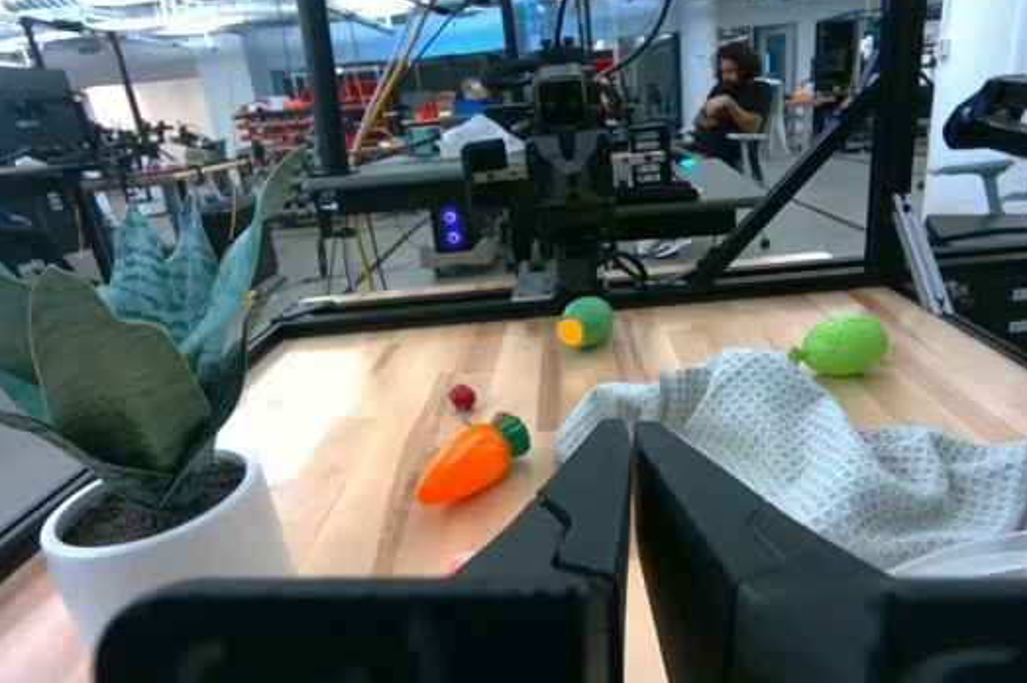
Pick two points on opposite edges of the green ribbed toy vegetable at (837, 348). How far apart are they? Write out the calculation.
True size: about 6.3 cm
Edges: (837, 318), (837, 375)
Apparent size = 375 - 318 = 57 px
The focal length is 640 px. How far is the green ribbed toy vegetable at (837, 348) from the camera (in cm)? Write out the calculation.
Distance = focal length * true size / apparent size = 640 * 6.3 / 57 = 70.7 cm
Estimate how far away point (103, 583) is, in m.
0.337
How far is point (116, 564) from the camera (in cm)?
33.6
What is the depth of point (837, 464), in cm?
47.2
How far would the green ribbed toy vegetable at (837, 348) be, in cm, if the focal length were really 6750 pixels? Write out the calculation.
Distance = focal length * true size / apparent size = 6750 * 6.3 / 57 = 746.1 cm
